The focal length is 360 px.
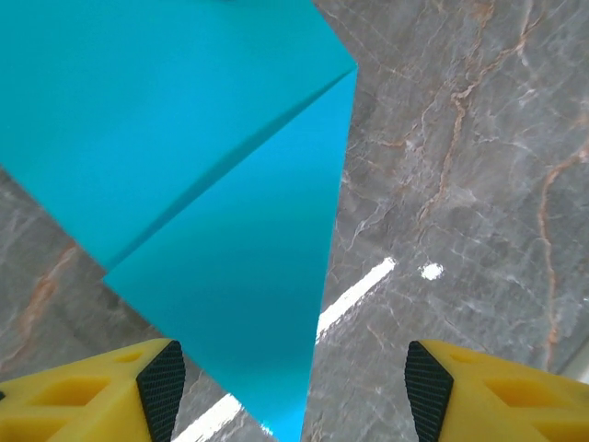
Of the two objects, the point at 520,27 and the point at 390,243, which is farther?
the point at 520,27

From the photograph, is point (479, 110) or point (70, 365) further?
point (479, 110)

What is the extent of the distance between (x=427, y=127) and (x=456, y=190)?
0.032 m

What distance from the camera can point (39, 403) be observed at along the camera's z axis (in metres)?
0.063

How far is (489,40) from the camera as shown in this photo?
0.174 meters

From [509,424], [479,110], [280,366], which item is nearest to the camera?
[509,424]

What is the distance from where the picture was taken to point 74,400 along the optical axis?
7.2cm

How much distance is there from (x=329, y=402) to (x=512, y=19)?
201 millimetres

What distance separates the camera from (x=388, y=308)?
15.7 cm

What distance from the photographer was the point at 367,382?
154 mm

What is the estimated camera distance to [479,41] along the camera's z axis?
0.567ft

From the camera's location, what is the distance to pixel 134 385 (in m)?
0.068

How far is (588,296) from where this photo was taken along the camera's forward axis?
0.622ft

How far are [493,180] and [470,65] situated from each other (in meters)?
0.056

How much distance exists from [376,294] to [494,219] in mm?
72

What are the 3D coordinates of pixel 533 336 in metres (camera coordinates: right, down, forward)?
(0.122, 0.057, 0.179)

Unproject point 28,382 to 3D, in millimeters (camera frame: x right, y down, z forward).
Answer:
(-49, 30, 68)
